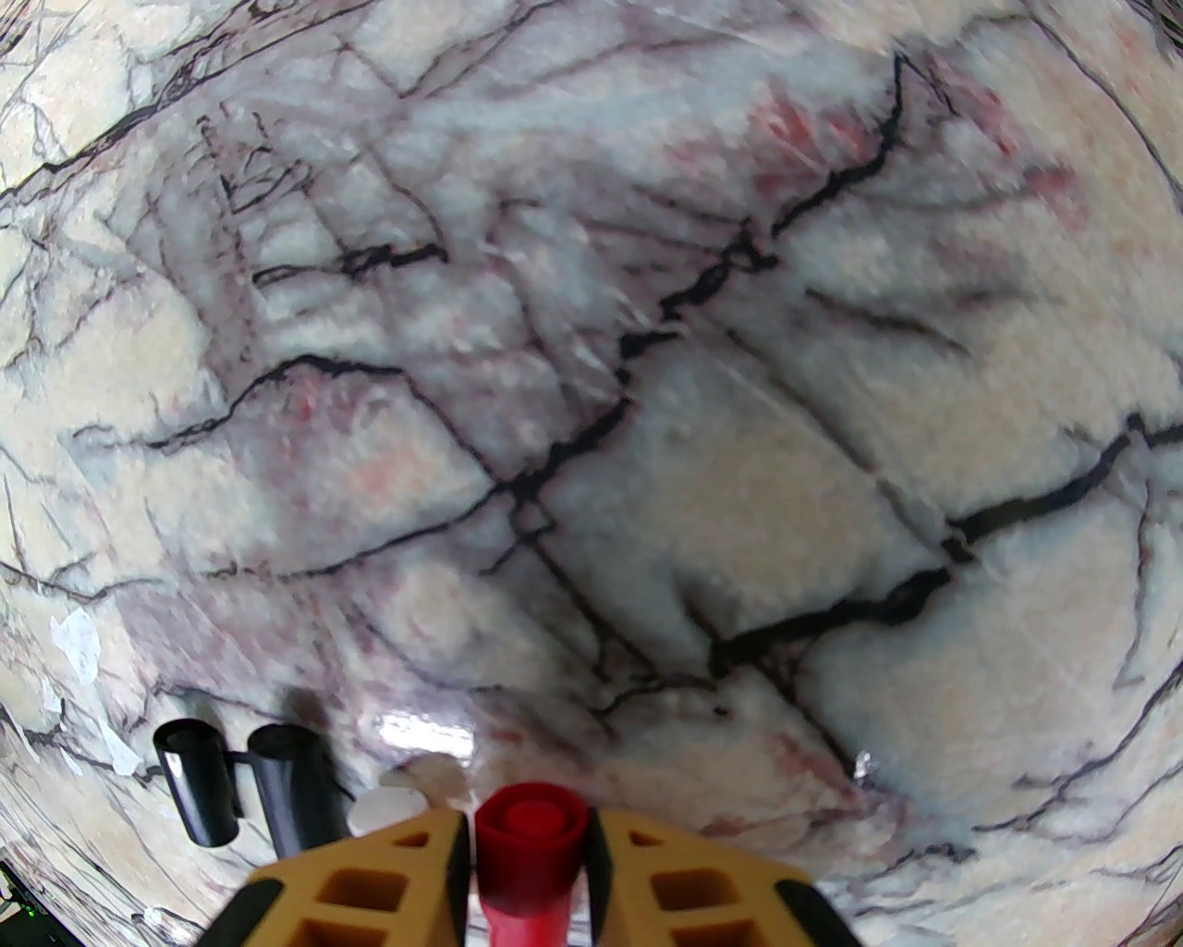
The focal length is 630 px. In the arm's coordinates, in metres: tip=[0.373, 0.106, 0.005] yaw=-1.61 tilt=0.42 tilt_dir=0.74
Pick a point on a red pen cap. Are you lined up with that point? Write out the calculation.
Red pen cap: at (531, 827)
Spot straight below the gripper: (548, 788)
Offset right in the image: about -0.001 m
Offset up in the image: about -0.003 m
Image right, in the arm's axes = (cos(yaw), sin(yaw)) = (cos(-1.61), sin(-1.61)) = (-0.039, -0.999)
Image up, in the arm's axes = (-sin(yaw), cos(yaw)) = (0.999, -0.039)
Move = offset right * image right + offset up * image up = -0.001 * (-0.039, -0.999) + (-0.003) * (0.999, -0.039) = (-0.003, 0.001) m
Goal = tip + move = (0.373, 0.106) + (-0.003, 0.001) = (0.370, 0.107) m
Length of the move = sqrt((-0.003)^2 + 0.001^2) = 0.003 m
Lined up (within 0.02 m)? 0.003 < 0.02, so yes
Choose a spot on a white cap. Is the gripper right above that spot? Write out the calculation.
White cap: at (384, 806)
Spot straight below the gripper: (548, 788)
Offset right in the image: about -0.030 m
Offset up in the image: about -0.010 m
Image right, in the arm's axes = (cos(yaw), sin(yaw)) = (cos(-1.61), sin(-1.61)) = (-0.039, -0.999)
Image up, in the arm's axes = (-sin(yaw), cos(yaw)) = (0.999, -0.039)
Move = offset right * image right + offset up * image up = -0.030 * (-0.039, -0.999) + (-0.010) * (0.999, -0.039) = (-0.009, 0.030) m
Goal = tip + move = (0.373, 0.106) + (-0.009, 0.030) = (0.364, 0.136) m
Length of the move = sqrt((-0.009)^2 + 0.030^2) = 0.031 m
Lined up (within 0.02 m)? 0.031 >= 0.02, so no
